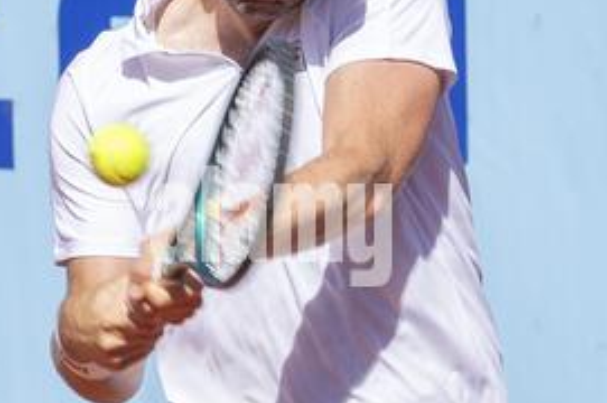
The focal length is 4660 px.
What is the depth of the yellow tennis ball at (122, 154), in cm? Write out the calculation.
Edge pixels: (120, 122), (120, 187)
Actual size ≈ 9.5 cm
Size in the image = 187 - 122 = 65 px
Distance from the camera = focal length * actual size / size in the image = 4660 * 9.5 / 65 = 681.1 cm
